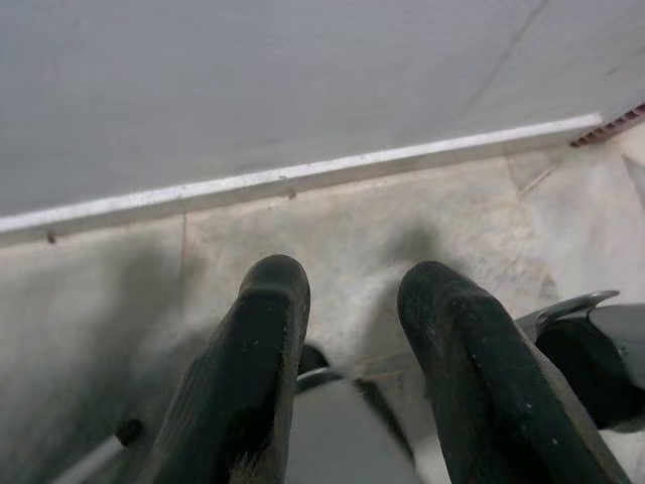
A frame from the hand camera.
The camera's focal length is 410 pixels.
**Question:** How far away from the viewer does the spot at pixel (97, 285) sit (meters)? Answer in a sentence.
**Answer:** From the lens, the spot at pixel (97, 285) is about 0.647 m away.

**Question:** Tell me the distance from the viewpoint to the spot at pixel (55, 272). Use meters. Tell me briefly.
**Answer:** The spot at pixel (55, 272) sits 0.644 m from the camera.

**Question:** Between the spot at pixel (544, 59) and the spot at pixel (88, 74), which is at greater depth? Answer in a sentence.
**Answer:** Given the spot at pixel (544, 59) and the spot at pixel (88, 74), the farther one from the lens is the spot at pixel (544, 59).

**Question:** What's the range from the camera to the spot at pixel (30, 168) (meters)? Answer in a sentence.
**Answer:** The estimated depth of the spot at pixel (30, 168) from the camera is 0.419 m.

